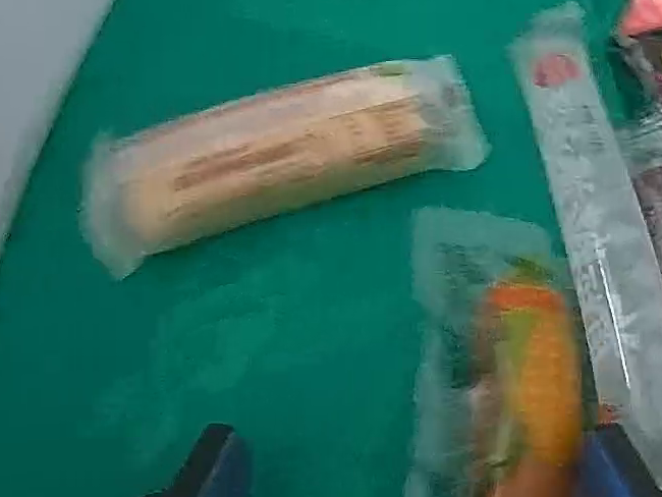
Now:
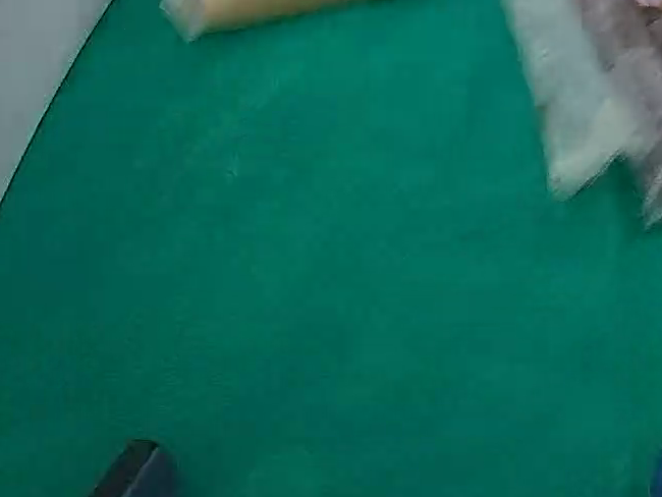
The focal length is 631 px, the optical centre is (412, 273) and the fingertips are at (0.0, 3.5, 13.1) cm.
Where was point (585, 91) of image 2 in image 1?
[652, 401]
